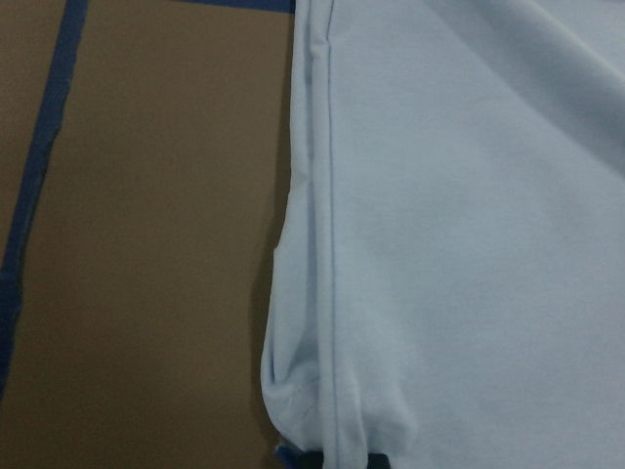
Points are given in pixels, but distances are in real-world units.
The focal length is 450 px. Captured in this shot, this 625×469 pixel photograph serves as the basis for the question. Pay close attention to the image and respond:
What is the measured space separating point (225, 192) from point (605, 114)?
18.5cm

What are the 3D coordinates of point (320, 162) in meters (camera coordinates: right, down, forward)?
(0.003, -0.032, 0.197)

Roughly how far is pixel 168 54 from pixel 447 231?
0.483 ft

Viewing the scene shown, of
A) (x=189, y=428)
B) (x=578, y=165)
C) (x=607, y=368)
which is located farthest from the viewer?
(x=578, y=165)

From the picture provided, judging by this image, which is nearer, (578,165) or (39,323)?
(39,323)

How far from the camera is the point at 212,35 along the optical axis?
0.212 metres

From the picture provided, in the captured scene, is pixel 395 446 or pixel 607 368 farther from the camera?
pixel 607 368

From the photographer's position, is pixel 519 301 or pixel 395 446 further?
pixel 519 301

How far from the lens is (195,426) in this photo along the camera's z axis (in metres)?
0.161

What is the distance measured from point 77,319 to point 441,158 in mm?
164

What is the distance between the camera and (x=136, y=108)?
0.637 feet

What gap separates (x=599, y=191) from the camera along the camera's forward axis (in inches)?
8.27

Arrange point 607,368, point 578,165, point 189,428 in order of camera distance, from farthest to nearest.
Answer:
point 578,165
point 607,368
point 189,428

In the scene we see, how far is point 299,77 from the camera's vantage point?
0.687 feet

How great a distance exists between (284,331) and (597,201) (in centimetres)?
15.5

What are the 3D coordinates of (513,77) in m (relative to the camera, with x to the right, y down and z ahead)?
(0.099, -0.079, 0.224)

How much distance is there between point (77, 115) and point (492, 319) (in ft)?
0.630

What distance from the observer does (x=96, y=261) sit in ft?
0.570

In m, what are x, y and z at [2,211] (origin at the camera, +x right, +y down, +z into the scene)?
(-0.120, -0.010, 0.175)

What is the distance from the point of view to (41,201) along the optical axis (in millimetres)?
178

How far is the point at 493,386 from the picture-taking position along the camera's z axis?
0.179m

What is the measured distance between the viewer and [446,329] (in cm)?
18.3

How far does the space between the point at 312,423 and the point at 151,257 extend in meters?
0.087
